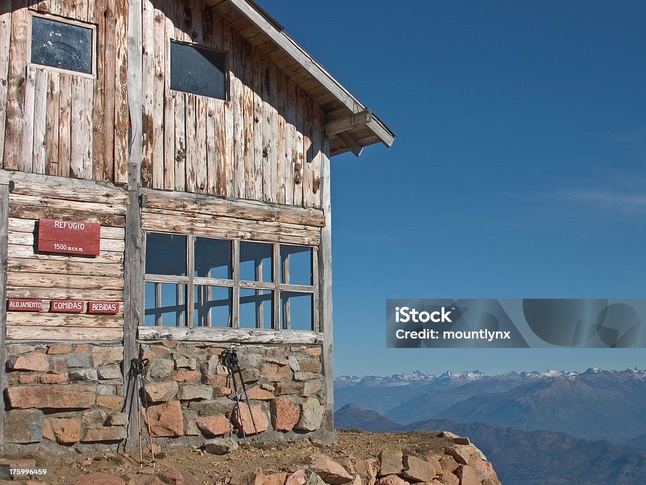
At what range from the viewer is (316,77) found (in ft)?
54.9

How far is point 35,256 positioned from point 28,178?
1.23 m

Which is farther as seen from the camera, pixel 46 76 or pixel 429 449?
pixel 429 449

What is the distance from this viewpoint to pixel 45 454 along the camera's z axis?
13.5 meters

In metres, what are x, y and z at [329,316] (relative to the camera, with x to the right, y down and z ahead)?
(0.13, 1.44, 17.19)

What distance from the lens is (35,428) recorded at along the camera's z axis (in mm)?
13539

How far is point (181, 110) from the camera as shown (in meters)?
15.8

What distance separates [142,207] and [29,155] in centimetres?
204

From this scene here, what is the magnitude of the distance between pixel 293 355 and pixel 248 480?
139 inches

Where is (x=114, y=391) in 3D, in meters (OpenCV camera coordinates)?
(-3.37, 2.40, 14.34)

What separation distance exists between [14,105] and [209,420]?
20.1 feet

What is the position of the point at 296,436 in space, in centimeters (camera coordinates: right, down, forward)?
(-48, 355, 1630)

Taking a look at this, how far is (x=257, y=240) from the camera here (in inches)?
648

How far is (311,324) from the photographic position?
55.7ft

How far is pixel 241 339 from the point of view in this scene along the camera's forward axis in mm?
15945

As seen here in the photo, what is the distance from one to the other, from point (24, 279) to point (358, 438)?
7748mm

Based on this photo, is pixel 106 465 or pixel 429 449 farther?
pixel 429 449

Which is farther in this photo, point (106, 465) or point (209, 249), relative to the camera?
point (209, 249)

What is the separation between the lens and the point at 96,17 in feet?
49.5

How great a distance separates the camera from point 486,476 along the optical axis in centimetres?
1703

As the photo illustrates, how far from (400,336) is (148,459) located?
12385mm
